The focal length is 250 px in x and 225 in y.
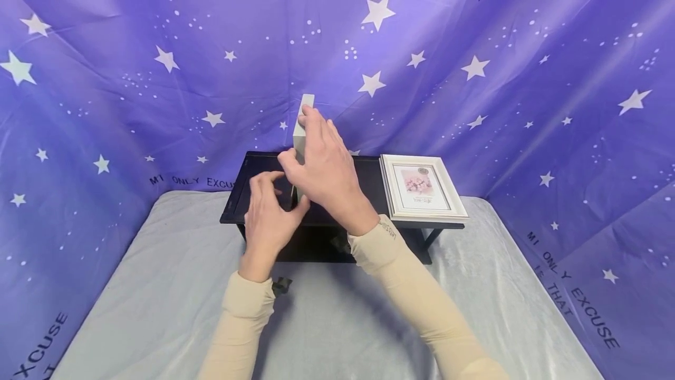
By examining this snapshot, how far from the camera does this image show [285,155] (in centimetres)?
34.2

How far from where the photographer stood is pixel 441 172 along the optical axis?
567 millimetres

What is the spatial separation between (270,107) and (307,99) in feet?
0.498

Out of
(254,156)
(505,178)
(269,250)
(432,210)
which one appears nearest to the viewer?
(269,250)

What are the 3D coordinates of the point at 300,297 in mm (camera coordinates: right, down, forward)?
(-74, 258, 534)

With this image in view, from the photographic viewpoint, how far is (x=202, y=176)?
0.691 meters

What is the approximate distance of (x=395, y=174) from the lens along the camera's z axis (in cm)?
55.9

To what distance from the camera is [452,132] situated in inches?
22.57

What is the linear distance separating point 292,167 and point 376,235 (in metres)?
0.153

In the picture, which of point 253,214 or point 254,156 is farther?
point 254,156

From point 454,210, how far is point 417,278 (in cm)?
20.8

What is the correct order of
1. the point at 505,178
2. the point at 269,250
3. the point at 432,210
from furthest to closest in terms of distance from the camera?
the point at 505,178 > the point at 432,210 > the point at 269,250

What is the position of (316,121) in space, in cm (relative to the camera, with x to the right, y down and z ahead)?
(-2.4, -10.4, 33.5)

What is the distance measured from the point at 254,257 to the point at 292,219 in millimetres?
87

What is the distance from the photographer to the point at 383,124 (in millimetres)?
553

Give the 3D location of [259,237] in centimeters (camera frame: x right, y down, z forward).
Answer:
(-12.0, 8.4, 39.1)

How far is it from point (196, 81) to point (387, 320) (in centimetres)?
65.7

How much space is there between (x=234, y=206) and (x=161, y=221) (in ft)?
1.038

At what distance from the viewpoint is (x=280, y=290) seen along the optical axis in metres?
0.411

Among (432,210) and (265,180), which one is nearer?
(265,180)

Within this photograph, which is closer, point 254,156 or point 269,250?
point 269,250

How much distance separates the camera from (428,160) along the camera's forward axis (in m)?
0.591

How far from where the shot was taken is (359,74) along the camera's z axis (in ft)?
1.512
